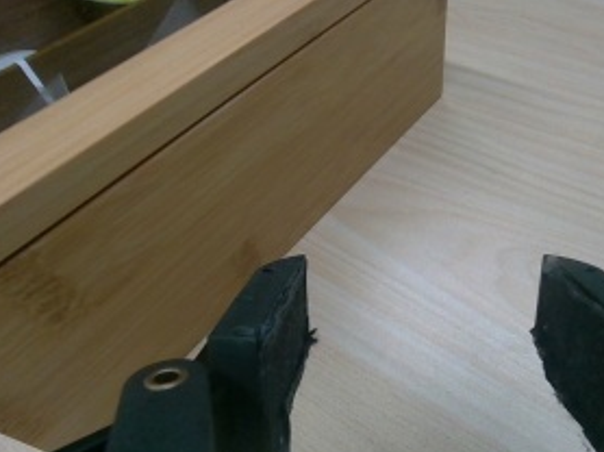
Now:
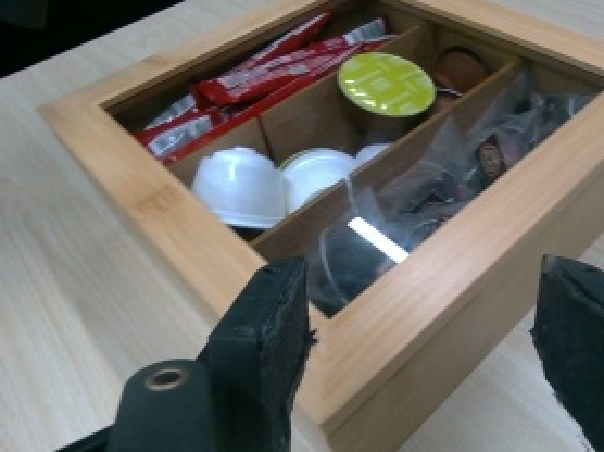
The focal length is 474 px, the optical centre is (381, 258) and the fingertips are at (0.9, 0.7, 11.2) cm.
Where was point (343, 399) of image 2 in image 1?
out of view
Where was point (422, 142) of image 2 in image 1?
[143, 27]
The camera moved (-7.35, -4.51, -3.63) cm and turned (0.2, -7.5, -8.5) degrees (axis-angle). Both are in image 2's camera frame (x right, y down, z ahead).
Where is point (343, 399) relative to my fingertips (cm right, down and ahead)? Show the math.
In image 1: out of view, so can't triangulate
Estimated depth ≈ 13.3 cm
Right of the camera = (x − centre x) × depth / focal length = (343 − 381) × 13.3 / 474 = -1.1 cm
Down from the camera = (y − centre y) × depth / focal length = (399 − 258) × 13.3 / 474 = 4.0 cm
Offset = (right, down, depth) − fingertips = (-1.1, 4.0, 13.3) − (0.9, 0.7, 11.2) = (-2.0, 3.3, 2.1) cm
Between the fingers? no
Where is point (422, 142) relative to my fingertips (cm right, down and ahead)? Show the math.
In image 1: (143, 27)
Lens distortion: small
With the camera's turn undone = (143, 27) rotated by (-0.2, 7.5, 8.5) degrees = (250, 14)
Disparity in x = 250 − 422 = -172 px
Pixels from centre = 250 − 381 = -131 px
Depth = (focal length × move right − pixels from centre × move ahead) / disparity = (474 × (-7.35) − (-131) × (-3.63)) / (-172) = (-3483.9 − 475.53) / (-172) = -3959.43 / (-172) = 23.0 cm
Right of the camera = (x − centre x) × depth / focal length = (422 − 381) × 23.0 / 474 = 2.0 cm
Down from the camera = (y − centre y) × depth / focal length = (142 − 258) × 23.0 / 474 = -5.6 cm
Offset = (right, down, depth) − fingertips = (2.0, -5.6, 23.0) − (0.9, 0.7, 11.2) = (1.1, -6.3, 11.8) cm
Between the fingers? no
